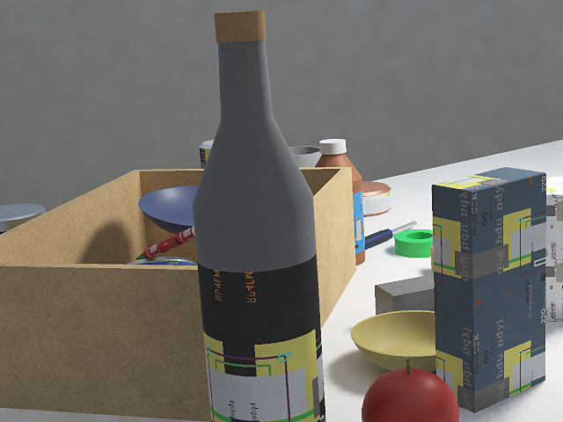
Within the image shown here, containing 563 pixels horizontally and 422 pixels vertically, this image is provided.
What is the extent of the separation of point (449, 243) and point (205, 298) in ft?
0.640

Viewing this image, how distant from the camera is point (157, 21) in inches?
160.73

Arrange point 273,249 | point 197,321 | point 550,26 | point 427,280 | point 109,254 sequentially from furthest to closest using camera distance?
point 550,26 → point 109,254 → point 427,280 → point 197,321 → point 273,249

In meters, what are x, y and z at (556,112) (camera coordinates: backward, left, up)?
(-4.178, -1.277, 0.460)

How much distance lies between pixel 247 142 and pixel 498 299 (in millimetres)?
243

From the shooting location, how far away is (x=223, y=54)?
533 millimetres

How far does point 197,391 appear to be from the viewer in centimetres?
67.5

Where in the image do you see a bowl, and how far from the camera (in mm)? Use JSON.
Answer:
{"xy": [398, 339], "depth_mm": 793}

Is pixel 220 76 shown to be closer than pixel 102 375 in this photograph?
Yes

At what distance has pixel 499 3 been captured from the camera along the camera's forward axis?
4.064 m

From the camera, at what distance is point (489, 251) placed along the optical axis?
2.119ft

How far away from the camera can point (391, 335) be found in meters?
0.794

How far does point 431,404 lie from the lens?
575 millimetres

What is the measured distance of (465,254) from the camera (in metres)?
0.641

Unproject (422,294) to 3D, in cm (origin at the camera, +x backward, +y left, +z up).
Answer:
(-82.8, -13.0, -7.7)

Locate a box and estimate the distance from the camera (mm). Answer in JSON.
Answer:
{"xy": [490, 284], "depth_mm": 652}

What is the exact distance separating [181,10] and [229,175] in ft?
12.046

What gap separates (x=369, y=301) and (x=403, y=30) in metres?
3.334

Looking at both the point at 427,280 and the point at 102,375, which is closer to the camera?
the point at 102,375
